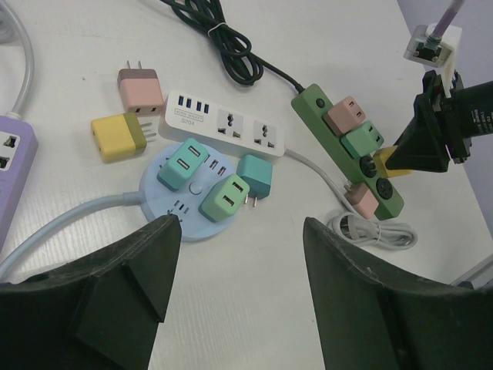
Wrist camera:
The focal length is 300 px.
If the arm picks up objects in order from the left of the image to the right, which does it grab first, the green power strip at x=310, y=104 or the pink charger at x=139, y=85?
the pink charger
Would the green power strip at x=310, y=104 need a longer hook than the yellow plug at x=119, y=135 to pull it in to the camera?
yes
Which way should the wrist shift in the image, right or left, to go from hovering above the socket at x=235, y=132 to hovering above the yellow plug at x=119, y=135?
left
If you tore the picture into two strips with a vertical tear separating the green power strip at x=310, y=104 from the yellow plug at x=119, y=135, which strip would the yellow plug at x=119, y=135 be on, the right or left strip?
left
